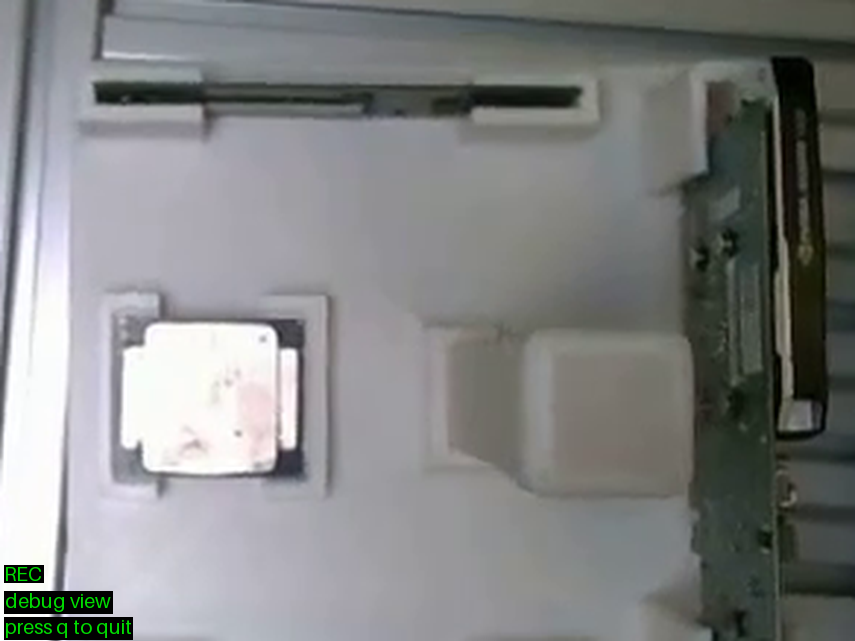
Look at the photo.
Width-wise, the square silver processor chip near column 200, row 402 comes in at 2.1 in.
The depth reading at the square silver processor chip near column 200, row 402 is 12.7 in.
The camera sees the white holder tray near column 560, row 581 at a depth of 13.2 in.
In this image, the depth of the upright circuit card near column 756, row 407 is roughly 10.7 in.
